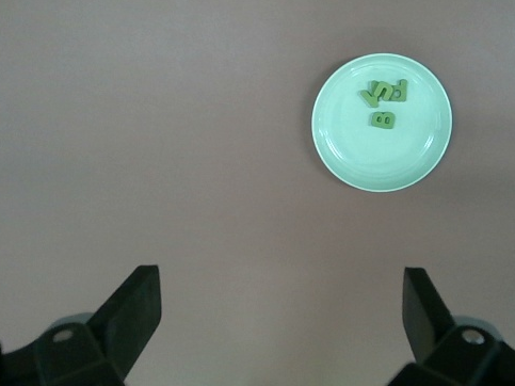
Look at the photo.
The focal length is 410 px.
the green plate measured width: 200 mm
estimated depth of the green plate: 619 mm
